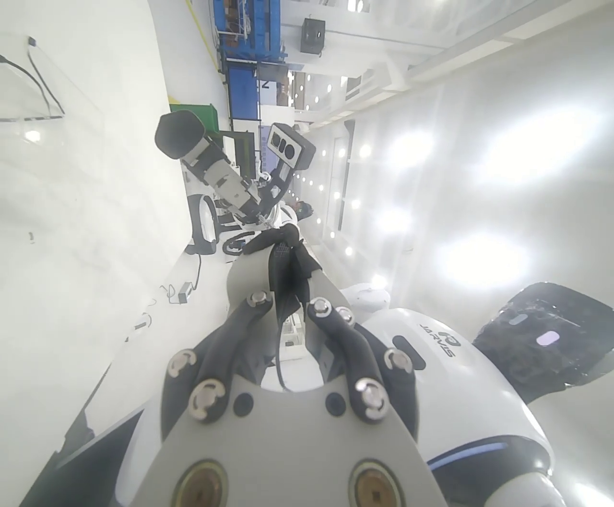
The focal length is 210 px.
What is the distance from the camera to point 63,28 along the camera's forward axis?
0.878 feet

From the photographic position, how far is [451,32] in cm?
410.2

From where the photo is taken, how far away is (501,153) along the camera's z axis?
3.659m

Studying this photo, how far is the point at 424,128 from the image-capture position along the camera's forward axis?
4615 mm

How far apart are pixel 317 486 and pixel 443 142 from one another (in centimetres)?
571.3

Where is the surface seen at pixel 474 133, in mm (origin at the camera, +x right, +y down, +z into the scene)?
(3302, -2181, 3943)

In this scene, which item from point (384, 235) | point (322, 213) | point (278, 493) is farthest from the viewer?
point (322, 213)

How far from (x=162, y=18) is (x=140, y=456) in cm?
343.6

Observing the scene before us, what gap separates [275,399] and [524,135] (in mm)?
5349

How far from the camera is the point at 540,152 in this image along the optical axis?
10.867 feet

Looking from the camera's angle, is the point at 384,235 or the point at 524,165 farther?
the point at 384,235

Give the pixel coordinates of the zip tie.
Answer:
(277, 361)

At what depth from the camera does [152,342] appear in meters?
1.789

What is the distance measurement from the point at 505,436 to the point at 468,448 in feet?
0.167

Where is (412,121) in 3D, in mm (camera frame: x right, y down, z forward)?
(2631, -2922, 4798)

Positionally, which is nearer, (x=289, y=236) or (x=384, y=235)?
(x=289, y=236)

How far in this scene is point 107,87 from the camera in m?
0.347

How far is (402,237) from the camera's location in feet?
16.887
